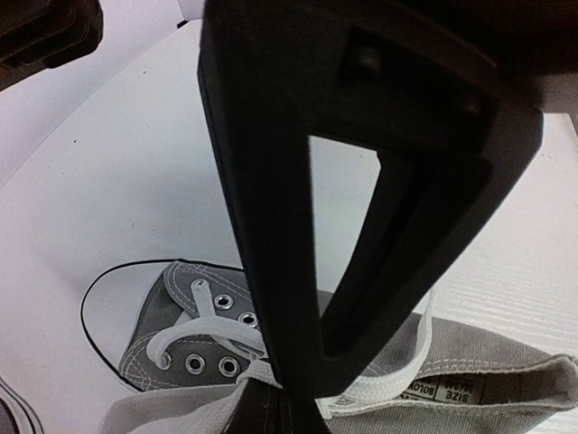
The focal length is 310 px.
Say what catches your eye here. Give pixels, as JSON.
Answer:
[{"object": "white lace", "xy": [397, 380]}]

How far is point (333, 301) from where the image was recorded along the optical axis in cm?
7.4

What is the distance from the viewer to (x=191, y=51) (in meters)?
0.46

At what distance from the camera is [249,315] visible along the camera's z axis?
132 millimetres

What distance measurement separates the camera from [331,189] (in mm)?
225

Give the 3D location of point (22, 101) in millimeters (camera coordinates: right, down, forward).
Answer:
(-435, -184, 366)

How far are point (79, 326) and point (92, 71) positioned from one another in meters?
0.51

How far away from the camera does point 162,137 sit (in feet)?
1.01

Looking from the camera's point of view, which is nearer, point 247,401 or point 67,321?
point 247,401

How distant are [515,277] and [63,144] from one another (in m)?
0.53

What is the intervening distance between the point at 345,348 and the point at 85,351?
202 mm

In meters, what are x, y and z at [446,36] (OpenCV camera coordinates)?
(0.021, -0.022, 0.031)

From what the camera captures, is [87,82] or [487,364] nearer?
[487,364]

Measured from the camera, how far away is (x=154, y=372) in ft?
0.40

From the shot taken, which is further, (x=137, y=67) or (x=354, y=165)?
(x=137, y=67)

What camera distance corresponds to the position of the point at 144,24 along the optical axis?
1.788 feet

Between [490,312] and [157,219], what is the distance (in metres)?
0.25

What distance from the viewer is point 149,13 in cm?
54.2
